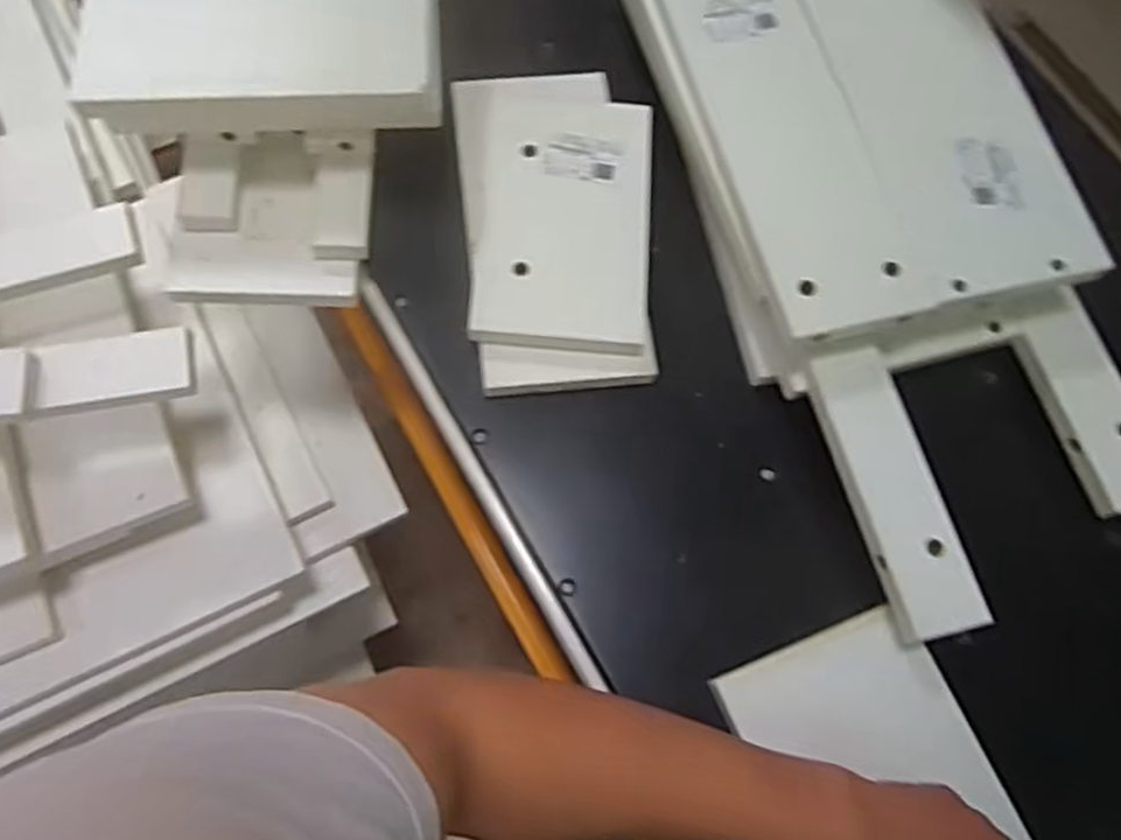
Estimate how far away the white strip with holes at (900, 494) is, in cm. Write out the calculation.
Endpoints: (838, 353), (950, 636)
True span ≈ 20.1 cm
Apparent span = √((950 - 838)² + (636 - 353)²) = 304 px
Focal length ≈ 840 px
Depth = focal length · true span / apparent span = 840 · 20.1 / 304 = 55.5 cm
